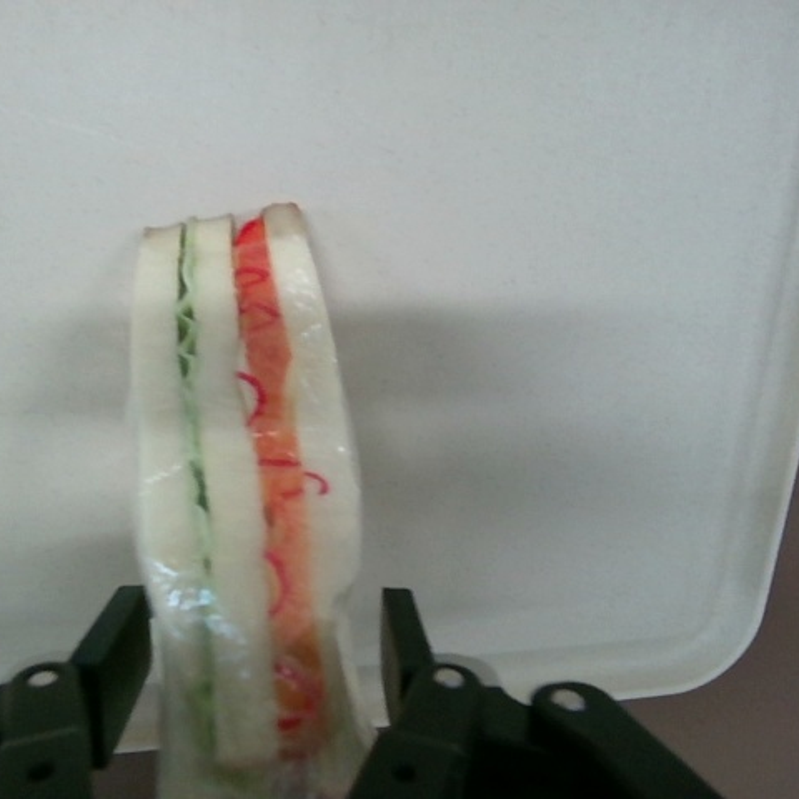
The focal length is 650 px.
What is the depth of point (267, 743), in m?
0.130
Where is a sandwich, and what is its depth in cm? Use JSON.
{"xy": [245, 500], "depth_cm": 13.5}
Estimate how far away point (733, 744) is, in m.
0.280
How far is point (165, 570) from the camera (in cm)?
13.2
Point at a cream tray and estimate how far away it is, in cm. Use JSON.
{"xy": [611, 250], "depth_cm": 20.8}
